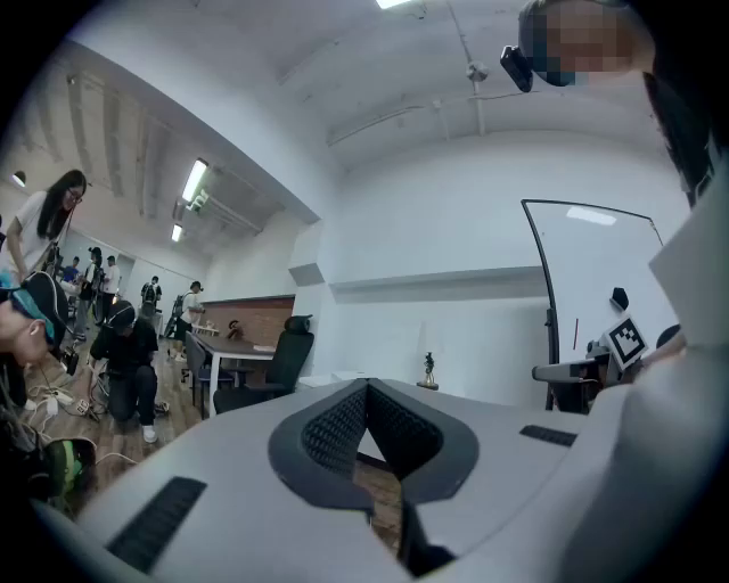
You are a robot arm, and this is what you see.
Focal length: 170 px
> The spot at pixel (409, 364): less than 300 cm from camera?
yes
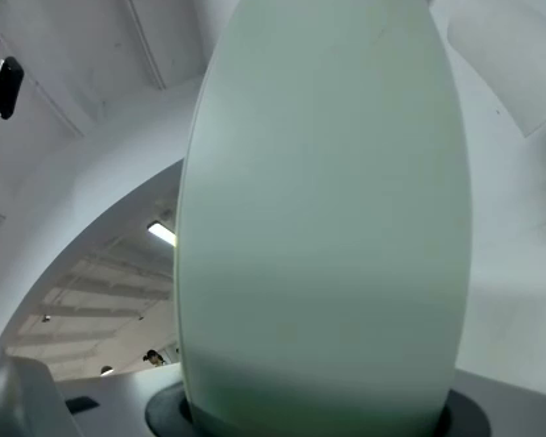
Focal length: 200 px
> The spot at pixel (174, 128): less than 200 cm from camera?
yes
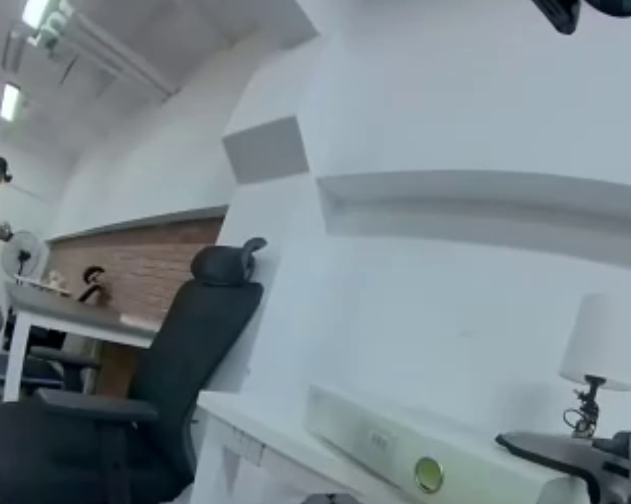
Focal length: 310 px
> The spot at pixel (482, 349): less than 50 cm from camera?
no
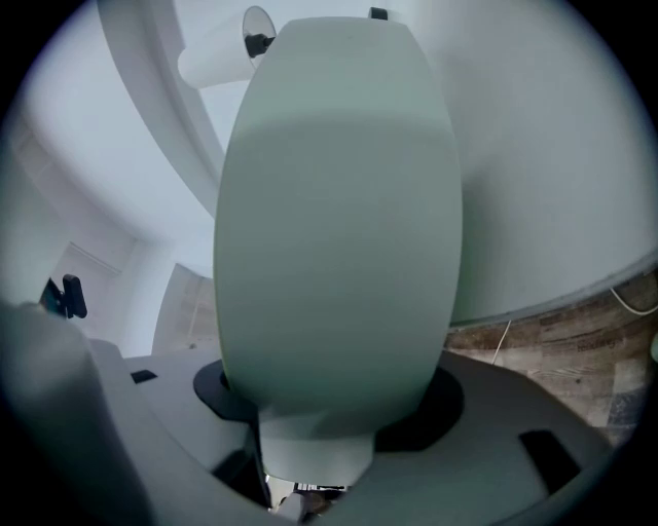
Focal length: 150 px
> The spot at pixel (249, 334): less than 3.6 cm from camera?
no
